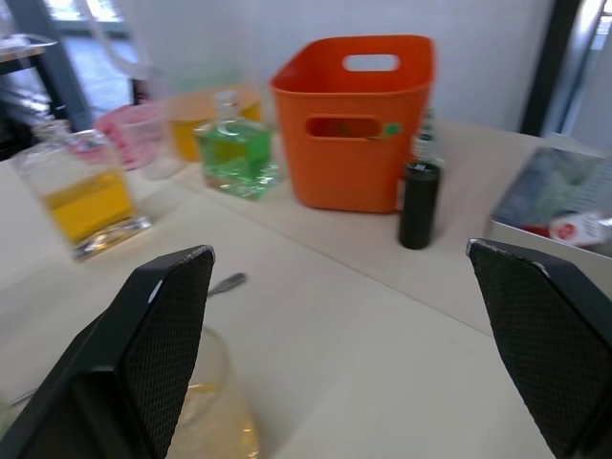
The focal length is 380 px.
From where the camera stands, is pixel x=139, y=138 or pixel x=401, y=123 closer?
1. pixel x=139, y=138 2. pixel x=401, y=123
2
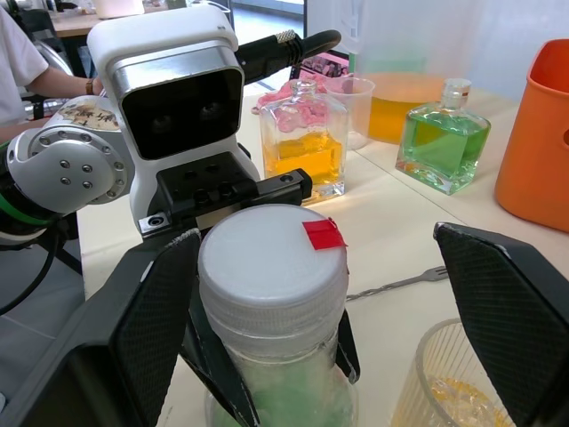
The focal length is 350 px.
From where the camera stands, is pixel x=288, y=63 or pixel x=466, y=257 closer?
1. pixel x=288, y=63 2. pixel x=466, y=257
2
